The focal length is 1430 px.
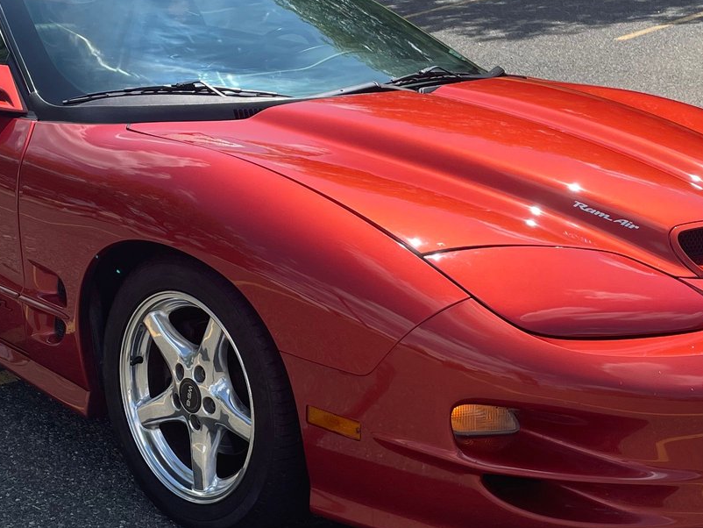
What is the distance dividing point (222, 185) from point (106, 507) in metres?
0.93

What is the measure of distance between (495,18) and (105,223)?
996cm

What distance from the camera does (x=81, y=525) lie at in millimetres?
3565

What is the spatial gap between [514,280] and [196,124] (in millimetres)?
1072

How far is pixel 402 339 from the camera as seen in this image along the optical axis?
2971 mm

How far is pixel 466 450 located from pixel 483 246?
0.45 metres

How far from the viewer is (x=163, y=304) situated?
3465mm

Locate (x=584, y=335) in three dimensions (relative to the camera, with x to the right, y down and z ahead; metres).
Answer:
(0.47, 0.15, 2.96)

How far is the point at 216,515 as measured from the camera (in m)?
3.39

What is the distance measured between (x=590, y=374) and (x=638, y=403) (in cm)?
11

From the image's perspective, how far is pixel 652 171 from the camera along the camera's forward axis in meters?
3.63

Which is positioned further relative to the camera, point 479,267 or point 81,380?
point 81,380

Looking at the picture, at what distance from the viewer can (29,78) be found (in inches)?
157

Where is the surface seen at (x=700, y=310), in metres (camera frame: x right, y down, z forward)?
(0.73, 0.10, 3.08)

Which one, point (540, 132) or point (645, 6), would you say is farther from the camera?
point (645, 6)

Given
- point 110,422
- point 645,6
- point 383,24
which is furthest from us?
point 645,6

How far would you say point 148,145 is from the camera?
11.8 ft

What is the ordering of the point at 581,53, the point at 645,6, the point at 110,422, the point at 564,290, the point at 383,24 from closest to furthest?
the point at 564,290 → the point at 110,422 → the point at 383,24 → the point at 581,53 → the point at 645,6

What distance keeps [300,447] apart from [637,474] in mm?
745

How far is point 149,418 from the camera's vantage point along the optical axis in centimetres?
355

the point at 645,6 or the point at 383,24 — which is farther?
the point at 645,6

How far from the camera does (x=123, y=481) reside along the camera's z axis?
3.82 m

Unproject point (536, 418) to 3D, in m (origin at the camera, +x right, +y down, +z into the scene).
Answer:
(0.37, 0.31, 2.94)
